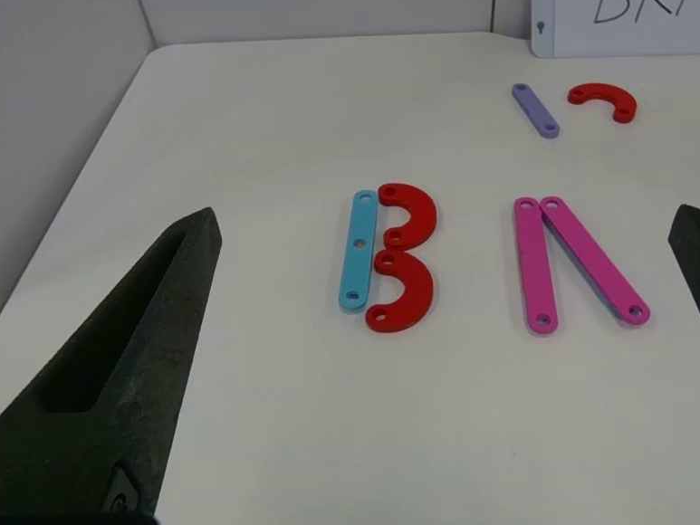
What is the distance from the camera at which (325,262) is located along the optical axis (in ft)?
1.434

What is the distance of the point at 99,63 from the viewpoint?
0.611m

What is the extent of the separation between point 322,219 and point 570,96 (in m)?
0.267

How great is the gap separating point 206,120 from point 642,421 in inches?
18.34

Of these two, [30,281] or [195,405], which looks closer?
[195,405]

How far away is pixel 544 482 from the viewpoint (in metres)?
0.311

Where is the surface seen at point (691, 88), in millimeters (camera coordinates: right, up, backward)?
(329, 168, -527)

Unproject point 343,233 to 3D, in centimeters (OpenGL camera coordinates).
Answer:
(-0.4, 2.2, -45.4)

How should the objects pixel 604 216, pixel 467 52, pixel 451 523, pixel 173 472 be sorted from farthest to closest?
pixel 467 52
pixel 604 216
pixel 173 472
pixel 451 523

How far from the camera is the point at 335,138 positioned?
0.537 m

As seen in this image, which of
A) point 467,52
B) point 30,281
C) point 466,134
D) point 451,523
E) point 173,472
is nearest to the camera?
point 451,523

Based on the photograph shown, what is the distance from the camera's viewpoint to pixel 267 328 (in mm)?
405

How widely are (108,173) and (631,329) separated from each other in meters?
0.457

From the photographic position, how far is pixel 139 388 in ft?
0.283

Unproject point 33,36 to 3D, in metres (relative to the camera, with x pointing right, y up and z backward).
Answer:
(-0.267, 0.192, -0.513)

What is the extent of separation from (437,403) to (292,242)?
175 millimetres

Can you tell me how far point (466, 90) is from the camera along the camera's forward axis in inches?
22.21

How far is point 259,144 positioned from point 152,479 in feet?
1.573

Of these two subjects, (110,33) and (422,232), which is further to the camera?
(110,33)

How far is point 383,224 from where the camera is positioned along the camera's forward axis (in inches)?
17.97

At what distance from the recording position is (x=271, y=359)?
1.273ft

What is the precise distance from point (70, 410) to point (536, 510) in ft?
0.930

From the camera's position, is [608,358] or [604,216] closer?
[608,358]
